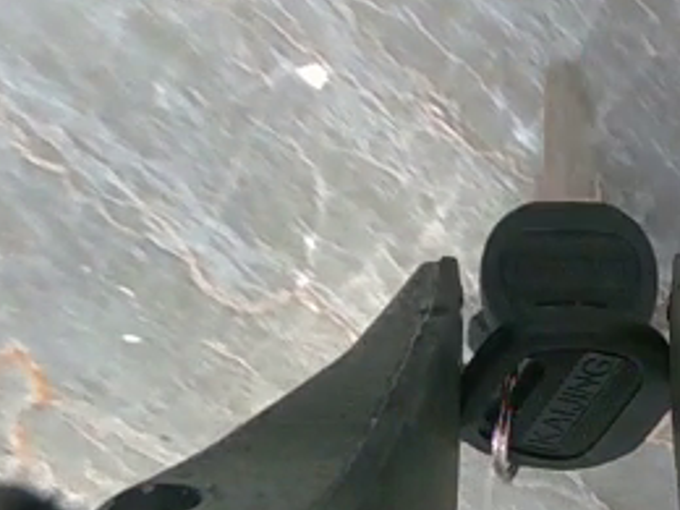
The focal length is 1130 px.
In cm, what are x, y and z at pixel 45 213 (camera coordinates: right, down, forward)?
(-5.6, -0.9, 23.8)

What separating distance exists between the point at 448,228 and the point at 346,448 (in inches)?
5.17

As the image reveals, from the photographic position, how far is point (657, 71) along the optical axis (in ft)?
0.646

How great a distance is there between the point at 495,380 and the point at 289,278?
0.089 meters

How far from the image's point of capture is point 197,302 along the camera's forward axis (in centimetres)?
23.5

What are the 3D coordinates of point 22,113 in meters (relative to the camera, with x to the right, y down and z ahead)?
(-0.059, -0.028, 0.234)

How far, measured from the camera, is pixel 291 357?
23.3cm

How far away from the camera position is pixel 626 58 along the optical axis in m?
0.198

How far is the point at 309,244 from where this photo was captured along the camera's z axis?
225mm

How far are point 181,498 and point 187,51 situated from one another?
0.500 feet

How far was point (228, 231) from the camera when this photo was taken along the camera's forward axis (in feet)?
0.751

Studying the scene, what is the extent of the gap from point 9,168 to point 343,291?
70mm

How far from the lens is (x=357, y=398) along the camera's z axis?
0.098 metres

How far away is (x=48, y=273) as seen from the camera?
242mm

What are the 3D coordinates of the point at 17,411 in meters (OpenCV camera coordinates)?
(-0.064, 0.031, 0.254)

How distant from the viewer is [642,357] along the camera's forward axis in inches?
5.55

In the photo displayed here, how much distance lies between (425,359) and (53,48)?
0.143 m
